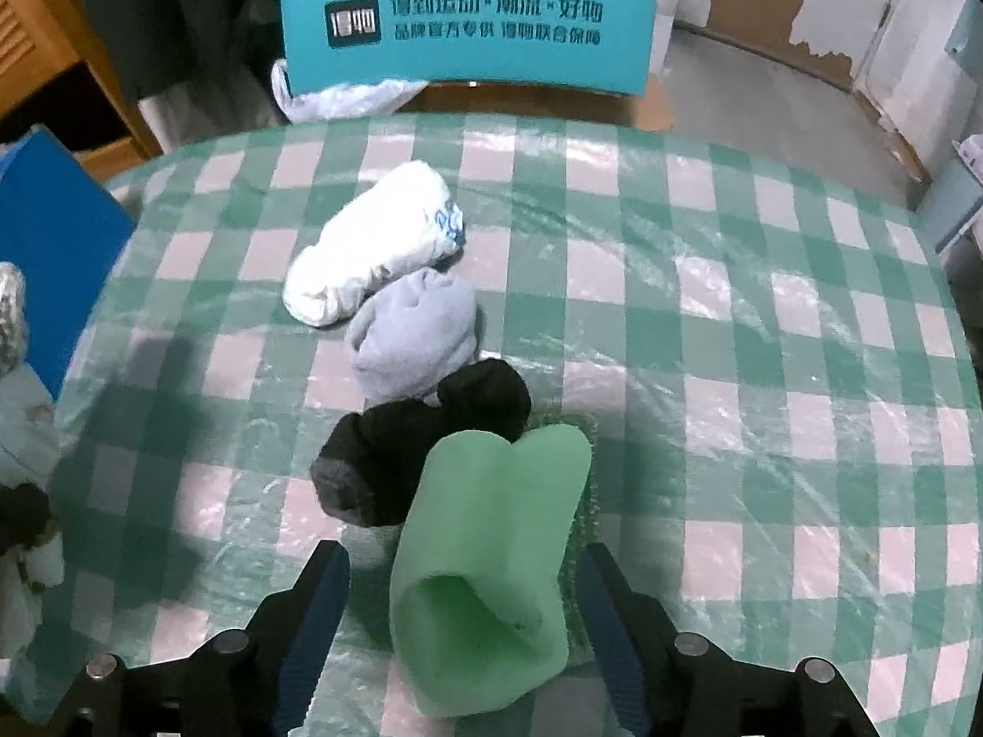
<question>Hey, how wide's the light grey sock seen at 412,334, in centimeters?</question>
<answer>5.2 cm or so.</answer>
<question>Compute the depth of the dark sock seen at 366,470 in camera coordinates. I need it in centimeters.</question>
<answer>Close to 15.7 cm.</answer>
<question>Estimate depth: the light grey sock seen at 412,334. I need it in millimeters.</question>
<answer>The camera is 168 mm from the light grey sock seen at 412,334.</answer>
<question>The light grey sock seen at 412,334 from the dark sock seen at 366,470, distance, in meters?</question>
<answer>Approximately 0.052 m.</answer>
